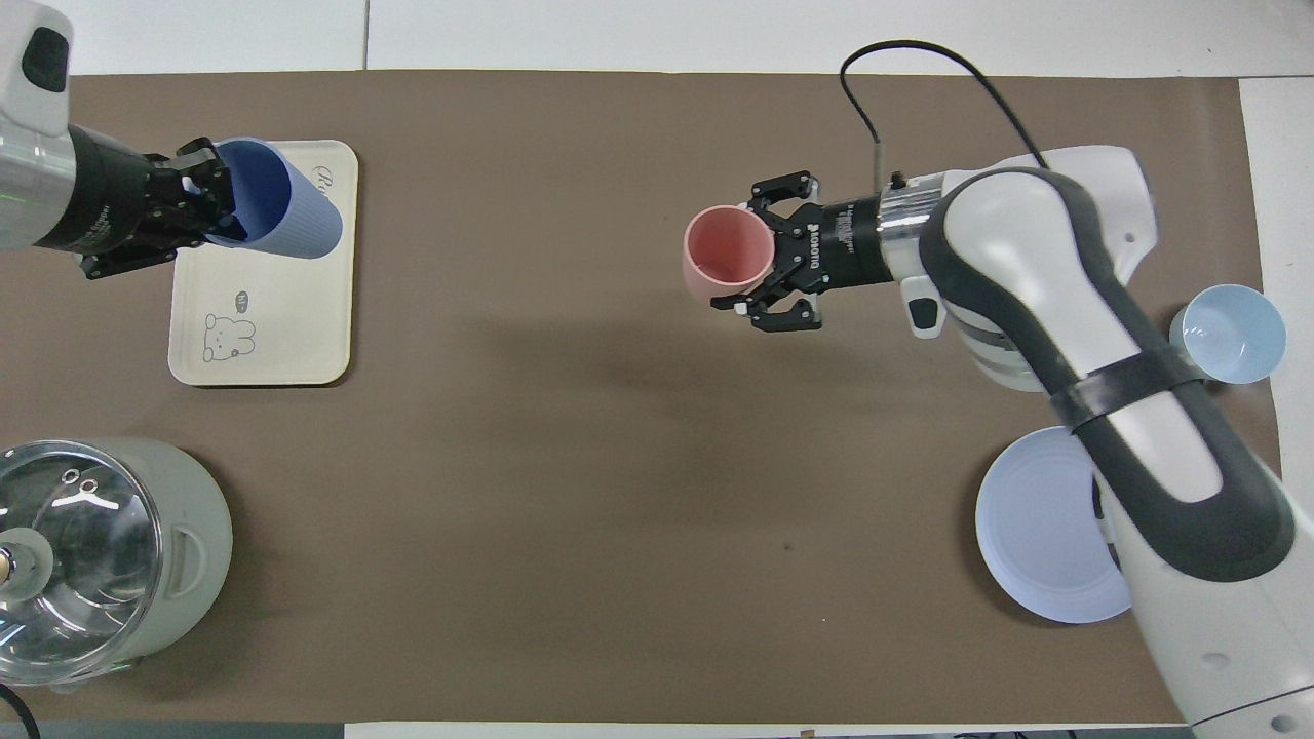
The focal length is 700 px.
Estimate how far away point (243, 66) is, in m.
0.911
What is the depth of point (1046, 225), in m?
0.391
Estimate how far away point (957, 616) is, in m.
0.820
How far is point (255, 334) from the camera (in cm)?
85.6
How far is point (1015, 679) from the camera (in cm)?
81.6
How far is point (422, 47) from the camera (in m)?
0.908
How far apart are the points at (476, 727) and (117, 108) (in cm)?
90.0
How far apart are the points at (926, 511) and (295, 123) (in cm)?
91.8
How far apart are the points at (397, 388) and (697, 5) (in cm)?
62.1
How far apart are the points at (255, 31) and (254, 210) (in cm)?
46.9
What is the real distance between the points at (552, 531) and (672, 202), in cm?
43.0
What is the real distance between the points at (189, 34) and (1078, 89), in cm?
114.8
